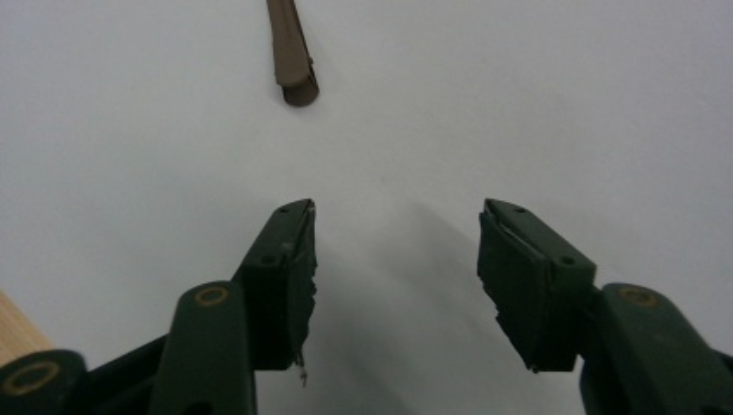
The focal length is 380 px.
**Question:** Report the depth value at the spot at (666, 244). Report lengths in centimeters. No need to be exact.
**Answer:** That's 13 centimeters.

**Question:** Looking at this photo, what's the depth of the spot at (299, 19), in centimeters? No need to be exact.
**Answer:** 15 centimeters.

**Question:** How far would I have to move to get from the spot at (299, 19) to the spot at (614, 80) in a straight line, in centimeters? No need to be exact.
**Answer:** roughly 12 centimeters

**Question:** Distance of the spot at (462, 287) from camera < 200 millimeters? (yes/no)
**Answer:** yes

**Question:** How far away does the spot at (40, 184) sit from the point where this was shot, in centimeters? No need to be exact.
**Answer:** That's 15 centimeters.

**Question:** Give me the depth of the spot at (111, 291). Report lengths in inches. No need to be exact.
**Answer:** 6 inches, roughly.

